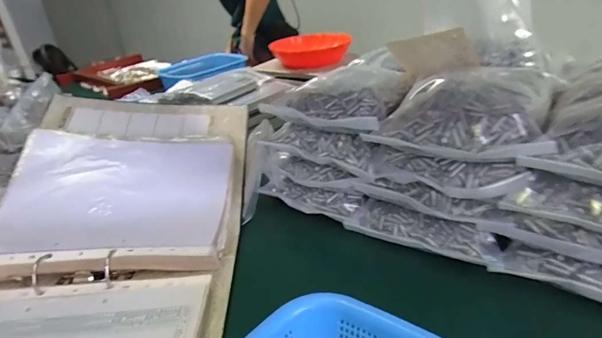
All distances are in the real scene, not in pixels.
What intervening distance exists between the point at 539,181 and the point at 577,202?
37 mm

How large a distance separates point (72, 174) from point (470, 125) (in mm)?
558

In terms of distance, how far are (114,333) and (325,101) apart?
358 millimetres

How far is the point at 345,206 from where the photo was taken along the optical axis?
51.7 centimetres

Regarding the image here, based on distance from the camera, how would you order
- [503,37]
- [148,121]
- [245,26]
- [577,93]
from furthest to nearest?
[245,26] > [148,121] > [503,37] > [577,93]

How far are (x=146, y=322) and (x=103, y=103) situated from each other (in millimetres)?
488

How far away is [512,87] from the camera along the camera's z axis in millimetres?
404

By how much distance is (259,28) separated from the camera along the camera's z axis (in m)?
1.331

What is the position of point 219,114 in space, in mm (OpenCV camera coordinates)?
(-154, -104, 692)

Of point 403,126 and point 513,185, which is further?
point 403,126

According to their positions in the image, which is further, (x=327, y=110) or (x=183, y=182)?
(x=183, y=182)

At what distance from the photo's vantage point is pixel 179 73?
1441mm

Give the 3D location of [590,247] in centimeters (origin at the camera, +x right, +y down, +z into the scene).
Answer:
(26.7, 7.2, 33.5)

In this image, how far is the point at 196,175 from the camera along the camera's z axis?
1.805ft

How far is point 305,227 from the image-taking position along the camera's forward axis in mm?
543

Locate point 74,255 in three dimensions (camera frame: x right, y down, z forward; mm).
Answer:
(-268, 102, 431)

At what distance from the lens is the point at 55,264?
0.434 meters

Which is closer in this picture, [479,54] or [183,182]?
[479,54]

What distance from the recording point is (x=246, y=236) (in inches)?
21.31

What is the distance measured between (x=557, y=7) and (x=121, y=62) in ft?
6.724

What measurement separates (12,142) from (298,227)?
23.39 inches

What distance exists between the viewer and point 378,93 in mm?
482

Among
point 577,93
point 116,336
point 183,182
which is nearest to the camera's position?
point 116,336
